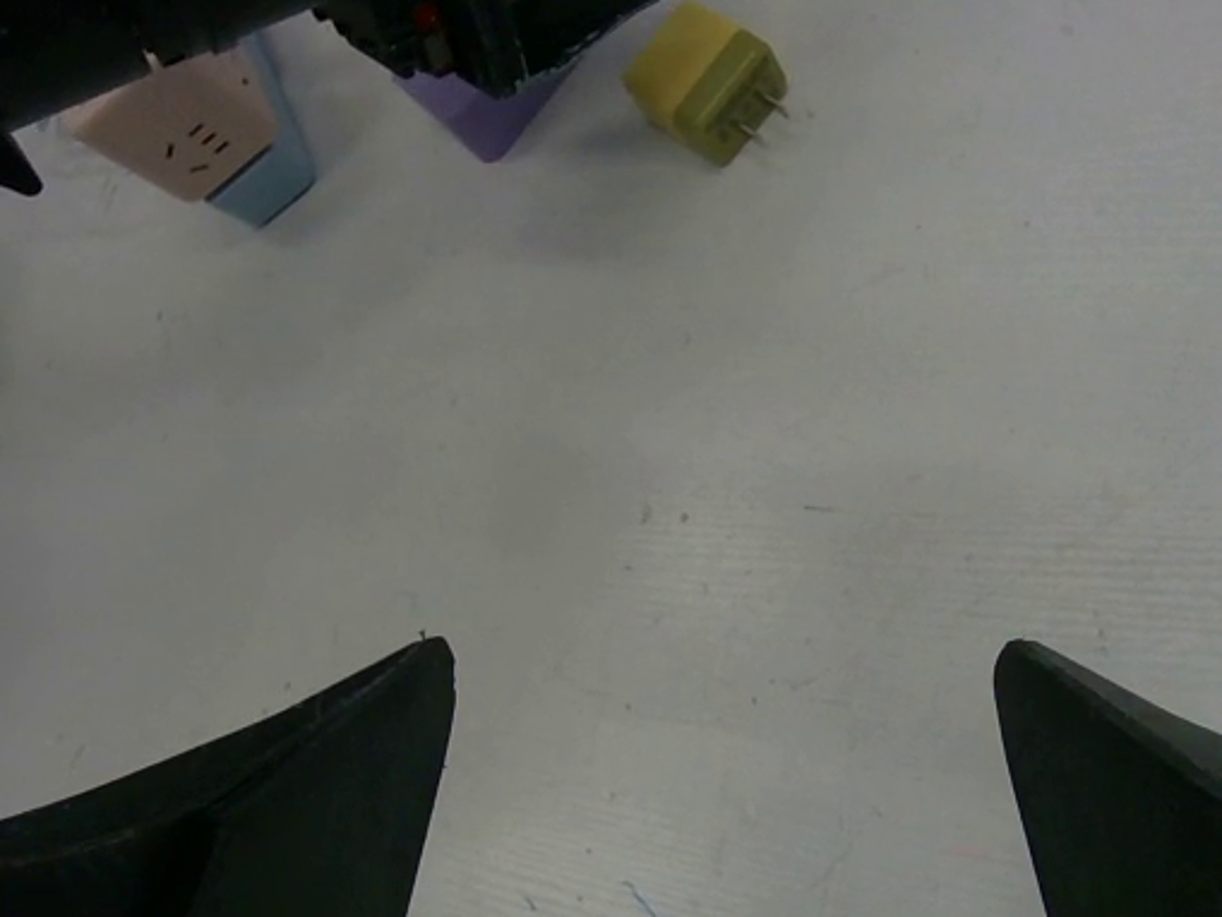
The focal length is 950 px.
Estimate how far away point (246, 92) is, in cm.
38.6
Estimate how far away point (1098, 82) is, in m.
0.304
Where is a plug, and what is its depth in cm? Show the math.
Location: (707, 80)
Endpoints: (654, 38), (760, 124)
Apparent size = √((760 - 654)² + (124 - 38)²) = 136 px
Real size ≈ 4.8 cm
Depth = focal length × real size / apparent size = 950 × 4.8 / 136 = 33.5 cm
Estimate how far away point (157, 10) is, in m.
0.239
